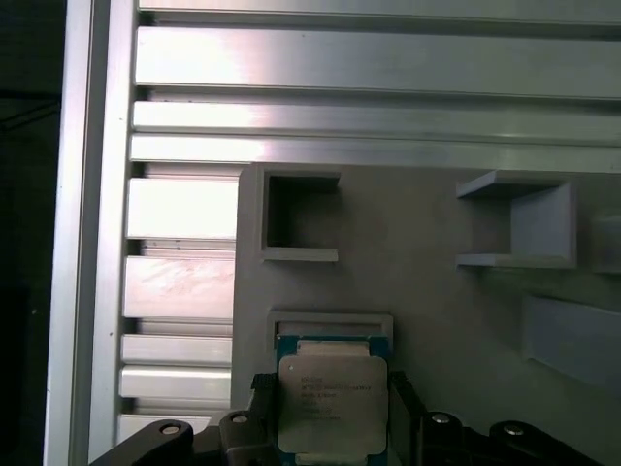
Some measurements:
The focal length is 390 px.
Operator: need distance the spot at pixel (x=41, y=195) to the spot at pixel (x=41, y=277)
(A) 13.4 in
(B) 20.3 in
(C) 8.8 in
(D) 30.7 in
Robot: C
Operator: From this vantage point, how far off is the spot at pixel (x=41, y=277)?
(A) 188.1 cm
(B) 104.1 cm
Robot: B
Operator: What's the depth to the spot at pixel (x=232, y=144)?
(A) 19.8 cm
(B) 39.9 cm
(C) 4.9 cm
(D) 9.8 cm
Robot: A
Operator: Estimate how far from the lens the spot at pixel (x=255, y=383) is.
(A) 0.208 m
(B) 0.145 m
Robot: B
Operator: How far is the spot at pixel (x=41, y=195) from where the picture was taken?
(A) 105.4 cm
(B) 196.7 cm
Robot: A
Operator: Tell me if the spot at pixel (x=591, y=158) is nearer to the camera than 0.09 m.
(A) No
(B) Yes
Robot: A
